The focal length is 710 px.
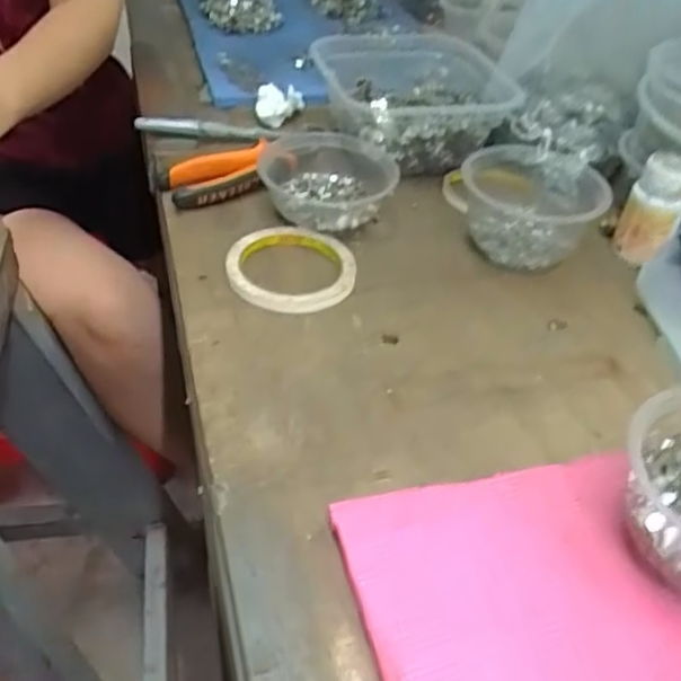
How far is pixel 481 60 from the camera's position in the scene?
72.5cm

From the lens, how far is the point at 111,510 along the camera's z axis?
967mm

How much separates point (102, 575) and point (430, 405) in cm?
81.5

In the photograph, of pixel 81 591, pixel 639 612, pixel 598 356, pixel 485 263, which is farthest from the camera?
pixel 81 591

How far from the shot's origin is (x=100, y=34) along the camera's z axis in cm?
75.1

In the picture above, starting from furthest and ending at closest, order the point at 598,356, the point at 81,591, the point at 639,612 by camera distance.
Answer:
the point at 81,591 → the point at 598,356 → the point at 639,612

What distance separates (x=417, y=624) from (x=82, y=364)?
52.7 cm

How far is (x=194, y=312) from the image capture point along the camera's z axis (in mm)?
507

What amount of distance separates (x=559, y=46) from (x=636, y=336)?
11.91 inches

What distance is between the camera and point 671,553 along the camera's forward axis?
13.57 inches

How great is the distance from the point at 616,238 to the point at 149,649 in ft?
2.364

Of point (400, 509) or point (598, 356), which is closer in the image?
point (400, 509)

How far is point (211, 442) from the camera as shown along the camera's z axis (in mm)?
417

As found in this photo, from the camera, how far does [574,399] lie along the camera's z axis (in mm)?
475

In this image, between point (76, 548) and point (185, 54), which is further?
point (76, 548)

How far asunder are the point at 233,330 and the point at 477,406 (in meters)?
0.172

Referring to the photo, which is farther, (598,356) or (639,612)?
(598,356)

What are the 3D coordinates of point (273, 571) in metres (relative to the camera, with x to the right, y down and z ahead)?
(-0.034, 0.117, 0.362)

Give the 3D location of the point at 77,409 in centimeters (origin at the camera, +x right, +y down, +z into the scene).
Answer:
(-30.1, 7.9, 81.6)

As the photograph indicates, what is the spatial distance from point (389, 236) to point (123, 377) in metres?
0.323

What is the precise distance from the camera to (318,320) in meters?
0.512

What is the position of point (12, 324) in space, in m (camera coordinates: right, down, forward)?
(-0.309, -0.015, 0.675)

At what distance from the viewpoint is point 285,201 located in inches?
22.92
